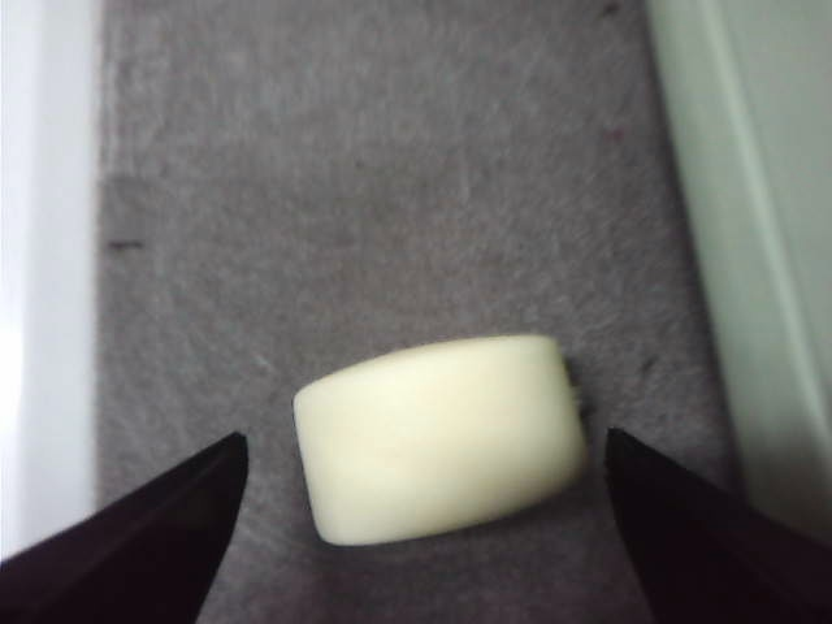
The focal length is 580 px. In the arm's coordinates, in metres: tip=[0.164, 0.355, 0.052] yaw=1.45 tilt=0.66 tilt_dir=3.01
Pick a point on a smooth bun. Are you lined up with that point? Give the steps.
Smooth bun: at (441, 436)
Spot straight below the gripper: (431, 450)
Offset right in the picture ≈ 0.002 m
Offset up in the picture ≈ 0.002 m
Picture right, in the arm's axes = (cos(yaw), sin(yaw)) = (cos(1.45), sin(1.45)) = (0.121, 0.993)
Picture up, in the arm's axes = (-sin(yaw), cos(yaw)) = (-0.993, 0.121)
Move = offset right × picture right + offset up × picture up = 0.002 × (0.121, 0.993) + 0.002 × (-0.993, 0.121) = (-0.002, 0.002) m
Target = tip + move = (0.164, 0.355) + (-0.002, 0.002) = (0.162, 0.357) m
Length of the move = √((-0.002)² + 0.002²) = 0.003 m
Lined up (within 0.02 m)? 0.003 < 0.02, so yes
